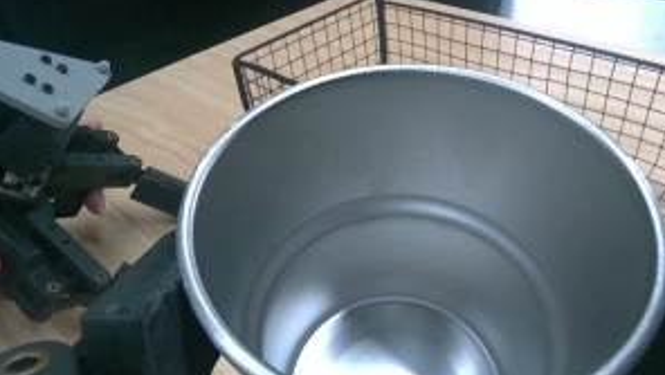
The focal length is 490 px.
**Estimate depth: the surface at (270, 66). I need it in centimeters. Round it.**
51 centimeters

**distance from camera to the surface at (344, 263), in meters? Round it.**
0.13 meters

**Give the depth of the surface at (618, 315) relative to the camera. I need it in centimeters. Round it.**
7 centimeters

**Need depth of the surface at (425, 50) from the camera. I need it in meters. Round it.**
0.50 meters

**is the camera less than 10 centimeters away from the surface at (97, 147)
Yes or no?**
no

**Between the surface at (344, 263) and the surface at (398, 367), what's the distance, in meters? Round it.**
0.03 meters

